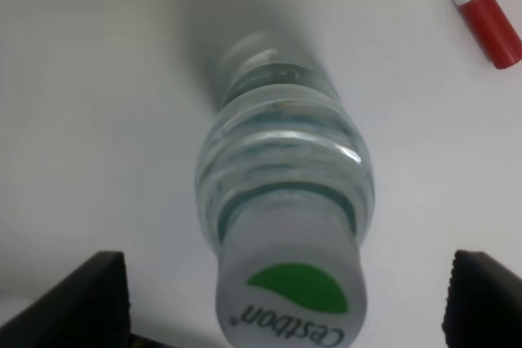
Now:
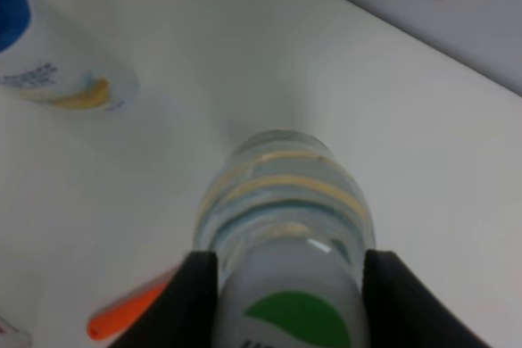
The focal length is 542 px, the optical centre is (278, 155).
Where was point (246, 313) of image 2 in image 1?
moved
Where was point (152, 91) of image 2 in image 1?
out of view
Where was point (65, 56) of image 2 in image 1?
out of view
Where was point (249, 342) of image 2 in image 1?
moved
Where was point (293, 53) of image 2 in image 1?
out of view
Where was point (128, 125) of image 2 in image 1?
out of view
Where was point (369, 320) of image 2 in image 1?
on the gripper
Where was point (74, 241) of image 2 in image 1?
out of view
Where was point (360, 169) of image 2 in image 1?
out of view
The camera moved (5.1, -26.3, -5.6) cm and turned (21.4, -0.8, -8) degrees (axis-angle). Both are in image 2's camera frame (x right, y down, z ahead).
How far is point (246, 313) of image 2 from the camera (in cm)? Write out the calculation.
In image 1: it moved, so can't triangulate
Depth: about 9.5 cm
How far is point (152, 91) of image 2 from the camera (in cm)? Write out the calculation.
In image 1: out of view, so can't triangulate
Depth: about 35.4 cm
